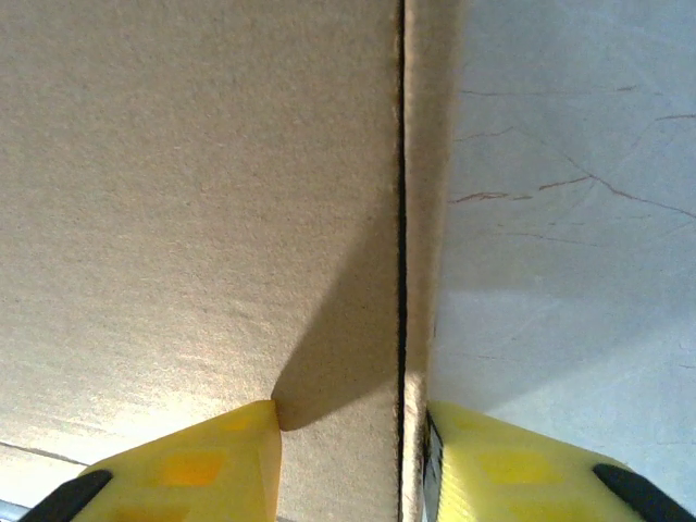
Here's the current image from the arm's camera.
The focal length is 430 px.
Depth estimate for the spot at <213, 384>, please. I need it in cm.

14.8cm

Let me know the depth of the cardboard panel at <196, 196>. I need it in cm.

11.6cm

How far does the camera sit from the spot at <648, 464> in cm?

12.3cm

